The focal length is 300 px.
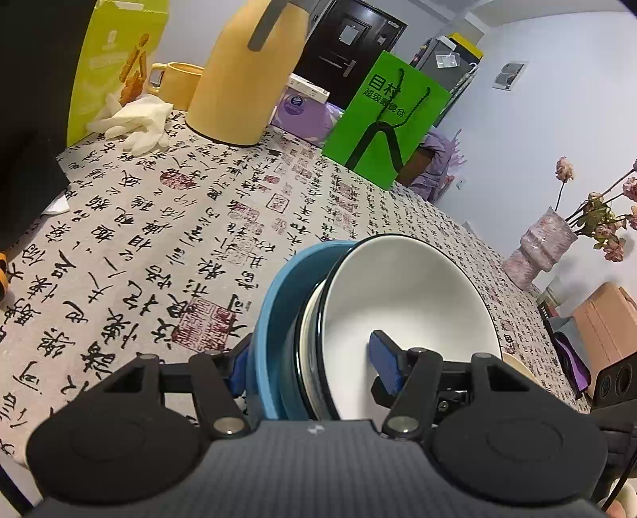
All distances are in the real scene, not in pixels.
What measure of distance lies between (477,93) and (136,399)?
315.5cm

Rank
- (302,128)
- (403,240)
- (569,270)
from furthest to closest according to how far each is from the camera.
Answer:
(569,270), (302,128), (403,240)

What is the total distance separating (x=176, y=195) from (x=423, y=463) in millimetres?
331

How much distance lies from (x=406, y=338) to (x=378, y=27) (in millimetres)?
5193

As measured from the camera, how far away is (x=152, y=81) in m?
0.446

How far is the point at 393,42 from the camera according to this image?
367.3 cm

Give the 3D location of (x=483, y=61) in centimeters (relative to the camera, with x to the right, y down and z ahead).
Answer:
(179.7, -219.4, 227.3)

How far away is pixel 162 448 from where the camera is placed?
4.7 cm

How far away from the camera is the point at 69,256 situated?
180 millimetres

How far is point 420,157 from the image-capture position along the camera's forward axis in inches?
49.67

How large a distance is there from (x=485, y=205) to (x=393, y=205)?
136.1 cm

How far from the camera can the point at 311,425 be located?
2.35 inches

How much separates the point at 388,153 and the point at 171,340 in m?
0.588

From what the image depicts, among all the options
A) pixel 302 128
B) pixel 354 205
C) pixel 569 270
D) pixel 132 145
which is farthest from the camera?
pixel 569 270

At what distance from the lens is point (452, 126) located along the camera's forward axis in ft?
8.227

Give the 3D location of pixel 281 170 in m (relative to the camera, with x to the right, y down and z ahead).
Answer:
(-0.057, -0.151, 0.457)

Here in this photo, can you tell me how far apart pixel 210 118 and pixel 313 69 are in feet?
15.533

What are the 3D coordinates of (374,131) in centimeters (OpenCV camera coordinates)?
(12.3, -29.0, 59.5)

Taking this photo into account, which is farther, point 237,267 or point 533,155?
point 533,155

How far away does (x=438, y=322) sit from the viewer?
0.562 feet

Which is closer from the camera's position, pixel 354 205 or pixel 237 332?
pixel 237 332

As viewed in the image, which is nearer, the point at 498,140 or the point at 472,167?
the point at 498,140

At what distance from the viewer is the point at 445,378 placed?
0.095 meters
